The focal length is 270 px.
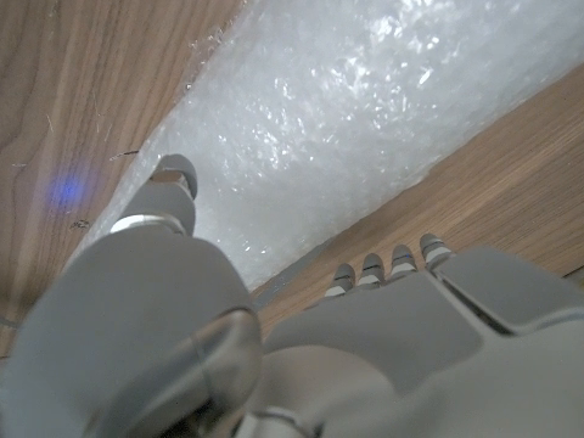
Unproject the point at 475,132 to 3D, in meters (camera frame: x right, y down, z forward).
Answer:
(0.085, -0.037, 0.120)

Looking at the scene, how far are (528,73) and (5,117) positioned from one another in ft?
1.203

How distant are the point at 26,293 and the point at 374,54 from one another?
507 mm

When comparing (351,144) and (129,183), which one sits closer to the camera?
(351,144)

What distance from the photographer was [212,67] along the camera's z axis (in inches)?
5.43

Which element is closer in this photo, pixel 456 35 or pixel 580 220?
pixel 456 35

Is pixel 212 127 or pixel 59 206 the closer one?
pixel 212 127

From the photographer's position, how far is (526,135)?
0.222 meters

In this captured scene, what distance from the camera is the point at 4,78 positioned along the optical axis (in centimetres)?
23.3

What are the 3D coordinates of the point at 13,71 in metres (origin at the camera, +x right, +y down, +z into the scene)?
(-0.213, -0.104, 0.229)

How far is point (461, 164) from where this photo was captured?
0.241 m

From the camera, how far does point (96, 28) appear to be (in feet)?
0.683

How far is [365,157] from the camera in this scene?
0.118 m

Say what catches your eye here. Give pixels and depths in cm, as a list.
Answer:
- others (295, 134): 11.7 cm
- roll (404, 110): 10.4 cm

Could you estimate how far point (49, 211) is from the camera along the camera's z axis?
0.307 metres

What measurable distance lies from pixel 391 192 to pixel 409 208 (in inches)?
5.77

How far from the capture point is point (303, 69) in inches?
4.22

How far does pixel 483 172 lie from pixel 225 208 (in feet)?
0.788
